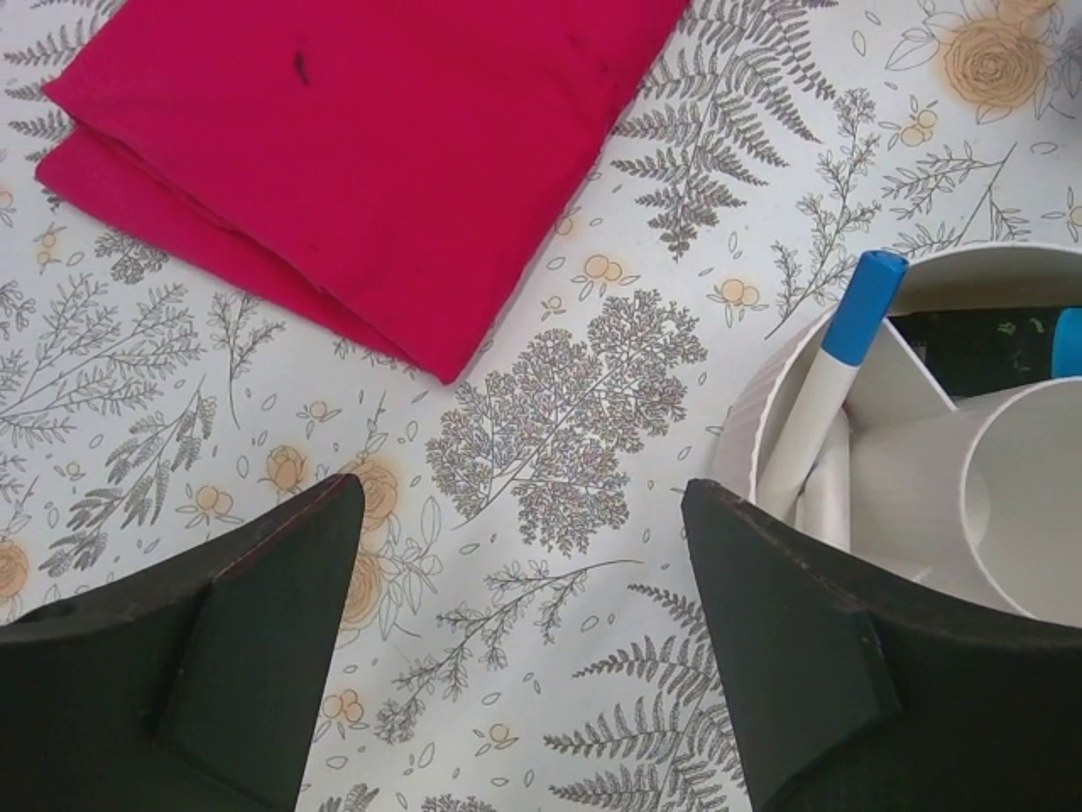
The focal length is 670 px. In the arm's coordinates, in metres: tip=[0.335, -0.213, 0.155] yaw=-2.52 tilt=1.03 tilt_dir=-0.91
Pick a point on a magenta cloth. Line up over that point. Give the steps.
Magenta cloth: pixel (366, 161)
Going straight down, the gripper lands at: (549, 503)
Gap right in the image: about -0.077 m
Gap up in the image: about 0.144 m
Image right, in the arm's axes = (cos(yaw), sin(yaw)) = (cos(-2.52), sin(-2.52)) = (-0.813, -0.582)
Image up, in the arm's axes = (-sin(yaw), cos(yaw)) = (0.582, -0.813)
Move = gap right * image right + gap up * image up = -0.077 * (-0.813, -0.582) + 0.144 * (0.582, -0.813) = (0.146, -0.072) m
Target = tip + move = (0.335, -0.213) + (0.146, -0.072) = (0.481, -0.285) m
Distance to move = sqrt(0.146^2 + (-0.072)^2) = 0.163 m
Lined up to begin with (within 0.02 m)? 0.163 >= 0.02, so no
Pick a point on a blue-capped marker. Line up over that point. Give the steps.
Blue-capped marker: pixel (881, 269)
Going straight down, the gripper lands at: (549, 503)
Gap right in the image: about 0.092 m
Gap up in the image: about 0.058 m
Image right, in the arm's axes = (cos(yaw), sin(yaw)) = (cos(-2.52), sin(-2.52)) = (-0.813, -0.582)
Image up, in the arm's axes = (-sin(yaw), cos(yaw)) = (0.582, -0.813)
Move = gap right * image right + gap up * image up = 0.092 * (-0.813, -0.582) + 0.058 * (0.582, -0.813) = (-0.041, -0.101) m
Target = tip + move = (0.335, -0.213) + (-0.041, -0.101) = (0.294, -0.314) m
Distance to move = sqrt((-0.041)^2 + (-0.101)^2) = 0.109 m
Lined up to begin with (within 0.02 m)? 0.109 >= 0.02, so no
